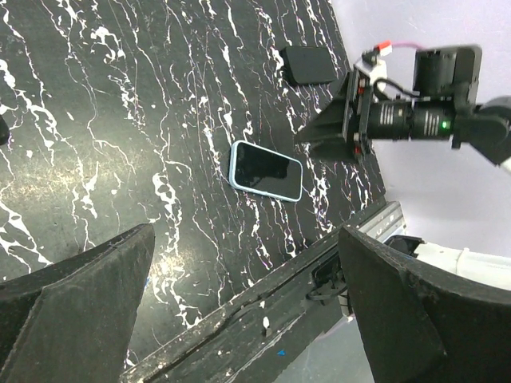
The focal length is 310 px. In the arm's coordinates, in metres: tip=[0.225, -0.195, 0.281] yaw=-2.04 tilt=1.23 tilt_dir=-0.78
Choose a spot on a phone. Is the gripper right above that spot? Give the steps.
Phone: at (259, 171)
Going straight down, the gripper lands at: (92, 251)
Offset right in the image: about 0.230 m
Offset up in the image: about 0.137 m
Image right, in the arm's axes = (cos(yaw), sin(yaw)) = (cos(-2.04), sin(-2.04)) = (-0.452, -0.892)
Image up, in the arm's axes = (-sin(yaw), cos(yaw)) = (0.892, -0.452)
Move = offset right * image right + offset up * image up = 0.230 * (-0.452, -0.892) + 0.137 * (0.892, -0.452) = (0.018, -0.267) m
Goal = tip + move = (0.225, -0.195) + (0.018, -0.267) = (0.243, -0.462) m
Distance to move = sqrt(0.018^2 + (-0.267)^2) = 0.268 m
Lined up (within 0.02 m)? 0.268 >= 0.02, so no
